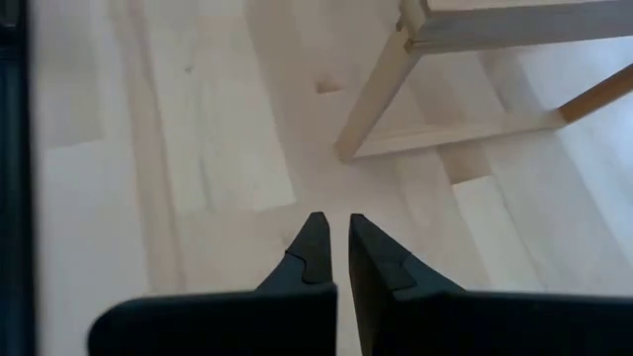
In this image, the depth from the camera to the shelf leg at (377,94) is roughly 8.1 in.
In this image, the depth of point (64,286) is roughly 8.6 in.
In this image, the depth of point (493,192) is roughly 11.5 in.
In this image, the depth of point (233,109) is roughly 11.1 in.
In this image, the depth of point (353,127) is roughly 9.8 in.
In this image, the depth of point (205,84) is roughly 11.3 in.
